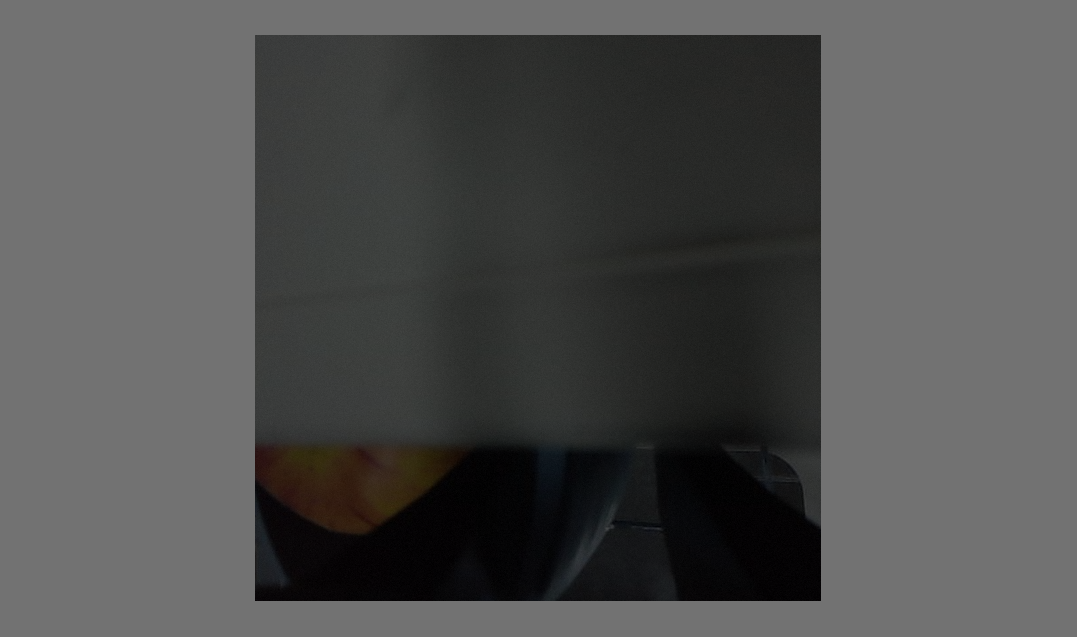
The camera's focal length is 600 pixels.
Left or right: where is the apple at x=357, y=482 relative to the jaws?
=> Left.
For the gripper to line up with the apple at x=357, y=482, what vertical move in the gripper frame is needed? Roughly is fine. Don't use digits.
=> Down by eight millimetres.
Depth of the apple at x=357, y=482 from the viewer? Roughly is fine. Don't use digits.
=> One hundred nineteen millimetres.
